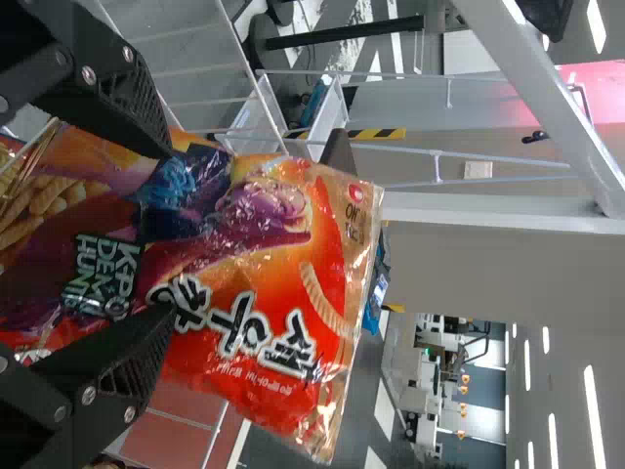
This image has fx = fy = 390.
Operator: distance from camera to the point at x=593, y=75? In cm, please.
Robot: 200.2 cm, roughly.
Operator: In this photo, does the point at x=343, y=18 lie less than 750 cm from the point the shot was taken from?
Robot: yes
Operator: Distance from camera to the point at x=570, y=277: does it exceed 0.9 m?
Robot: yes
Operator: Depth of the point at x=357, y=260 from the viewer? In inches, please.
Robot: 8.0 in from the camera.
